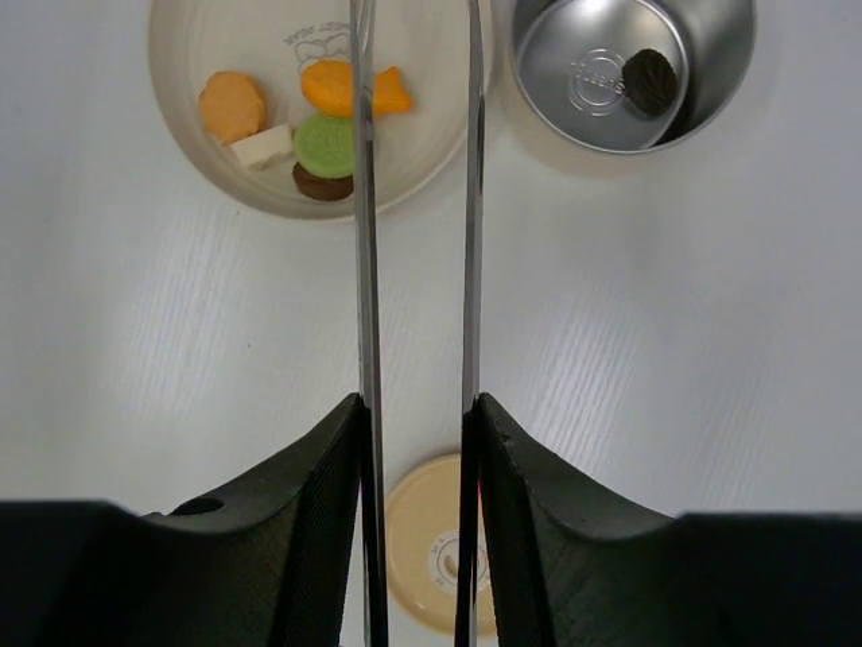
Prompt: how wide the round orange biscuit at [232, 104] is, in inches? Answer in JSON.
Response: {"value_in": 1.6}

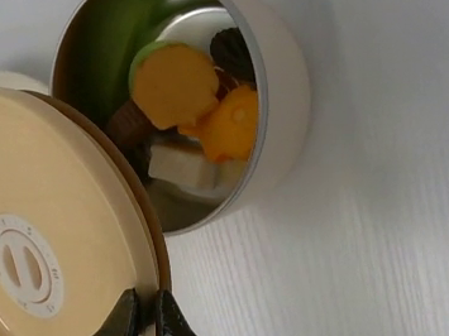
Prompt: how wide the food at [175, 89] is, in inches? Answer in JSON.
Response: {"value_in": 1.6}

